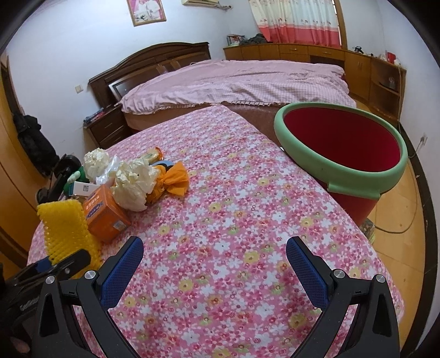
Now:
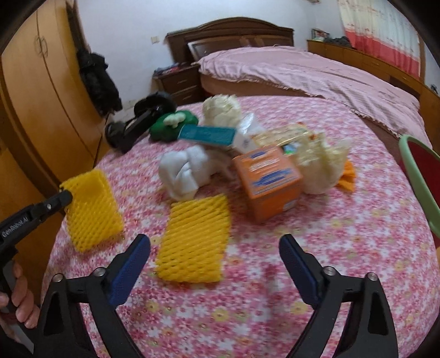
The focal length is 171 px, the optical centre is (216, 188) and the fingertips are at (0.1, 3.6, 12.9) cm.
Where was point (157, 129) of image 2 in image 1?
[66, 188]
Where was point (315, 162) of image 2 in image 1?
[118, 188]
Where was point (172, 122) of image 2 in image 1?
[71, 180]
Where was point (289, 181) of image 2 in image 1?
[100, 210]
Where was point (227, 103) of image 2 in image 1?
[92, 158]
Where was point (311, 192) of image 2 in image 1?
[137, 209]
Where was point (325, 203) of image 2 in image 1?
[157, 214]
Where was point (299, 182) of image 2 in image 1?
[108, 209]
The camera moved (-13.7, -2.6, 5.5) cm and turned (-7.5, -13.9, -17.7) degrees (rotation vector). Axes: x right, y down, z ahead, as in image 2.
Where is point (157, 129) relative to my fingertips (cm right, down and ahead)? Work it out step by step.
Match in image 1: (66, 188)
Lens distortion: too large to triangulate
Depth ≈ 28.1 cm
Right of the camera ≈ -10.5 cm
Down from the camera ≈ -10.7 cm
From the fingertips = (right, down, depth) - fingertips = (-10.5, -10.7, 28.1) - (0.1, 3.6, 12.9) = (-10.6, -14.3, 15.2) cm
Is that point where the fingertips would close? no
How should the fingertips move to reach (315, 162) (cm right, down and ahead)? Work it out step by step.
Match in image 1: (118, 188)
Lens distortion: too large to triangulate
Depth ≈ 12.1 cm
Right of the camera ≈ 8.1 cm
Down from the camera ≈ -2.2 cm
From the fingertips = (right, down, depth) - fingertips = (8.1, -2.2, 12.1) - (0.1, 3.6, 12.9) = (8.0, -5.8, -0.8) cm
Is that point where the fingertips would close? no
